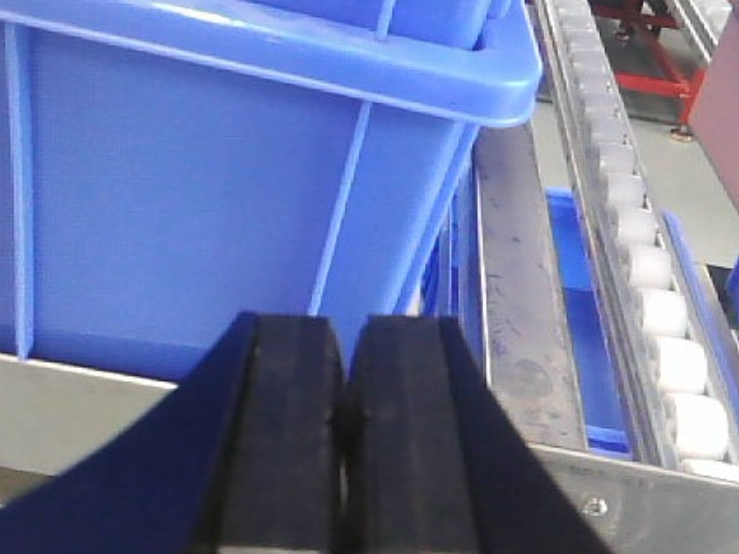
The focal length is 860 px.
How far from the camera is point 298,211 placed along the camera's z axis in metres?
0.284

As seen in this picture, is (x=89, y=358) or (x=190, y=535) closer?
(x=190, y=535)

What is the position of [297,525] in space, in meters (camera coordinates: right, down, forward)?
(-0.007, 0.023, 0.082)

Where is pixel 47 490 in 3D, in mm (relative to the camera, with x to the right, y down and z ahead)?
(-28, 18, 76)

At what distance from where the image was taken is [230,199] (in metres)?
0.282

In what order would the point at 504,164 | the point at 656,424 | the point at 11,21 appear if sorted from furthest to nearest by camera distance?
the point at 504,164 > the point at 656,424 > the point at 11,21

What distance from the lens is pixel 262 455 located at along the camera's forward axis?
0.293ft

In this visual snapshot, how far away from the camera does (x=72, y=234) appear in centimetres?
29.0

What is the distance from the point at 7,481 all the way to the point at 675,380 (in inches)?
11.50

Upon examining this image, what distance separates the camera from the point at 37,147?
264mm

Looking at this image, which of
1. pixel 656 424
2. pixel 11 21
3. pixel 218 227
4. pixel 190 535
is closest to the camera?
pixel 190 535

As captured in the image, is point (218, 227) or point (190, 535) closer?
point (190, 535)

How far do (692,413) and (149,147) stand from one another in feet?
0.824

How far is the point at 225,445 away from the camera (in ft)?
0.286

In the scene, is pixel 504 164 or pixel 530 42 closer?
pixel 530 42

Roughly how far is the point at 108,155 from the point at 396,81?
0.095 meters

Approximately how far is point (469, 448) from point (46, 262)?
24.2 centimetres

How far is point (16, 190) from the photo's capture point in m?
0.276

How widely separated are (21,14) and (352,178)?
10.9 centimetres

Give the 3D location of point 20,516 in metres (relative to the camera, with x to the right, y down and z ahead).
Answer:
(-0.028, 0.019, 0.071)

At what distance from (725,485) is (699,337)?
9.6cm

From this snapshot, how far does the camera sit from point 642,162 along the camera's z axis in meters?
0.524

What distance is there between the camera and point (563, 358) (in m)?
0.394
